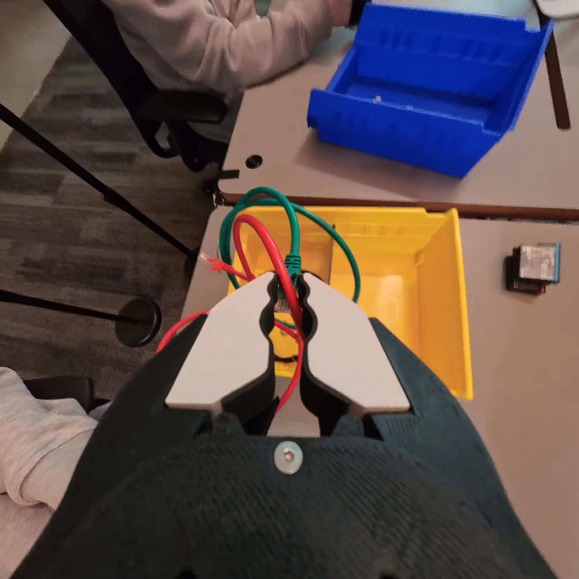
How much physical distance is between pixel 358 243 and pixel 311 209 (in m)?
0.099

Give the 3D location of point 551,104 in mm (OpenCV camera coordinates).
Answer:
(455, -321, 422)

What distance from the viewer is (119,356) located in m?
1.197

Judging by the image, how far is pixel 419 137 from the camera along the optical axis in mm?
369

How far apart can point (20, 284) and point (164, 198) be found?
3.191 feet

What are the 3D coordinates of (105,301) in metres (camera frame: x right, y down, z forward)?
(-0.990, 0.066, 1.304)

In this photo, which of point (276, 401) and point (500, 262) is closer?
point (276, 401)

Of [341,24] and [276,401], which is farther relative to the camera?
[341,24]

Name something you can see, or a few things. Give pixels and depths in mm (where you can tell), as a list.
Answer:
- yellow bin (438, 282): 310 mm
- table (517, 407): 309 mm
- blue bin (423, 94): 468 mm
- red cord (269, 241)

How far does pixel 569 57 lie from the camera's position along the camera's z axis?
446 millimetres

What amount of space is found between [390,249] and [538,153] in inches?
11.79

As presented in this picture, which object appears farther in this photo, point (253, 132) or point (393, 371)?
point (253, 132)

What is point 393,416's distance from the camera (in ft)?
0.206

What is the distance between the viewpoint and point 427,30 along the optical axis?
408mm

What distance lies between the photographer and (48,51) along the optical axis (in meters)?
2.112

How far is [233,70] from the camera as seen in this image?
1.666ft

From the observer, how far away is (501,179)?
0.394m

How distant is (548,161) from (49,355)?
1.951 m
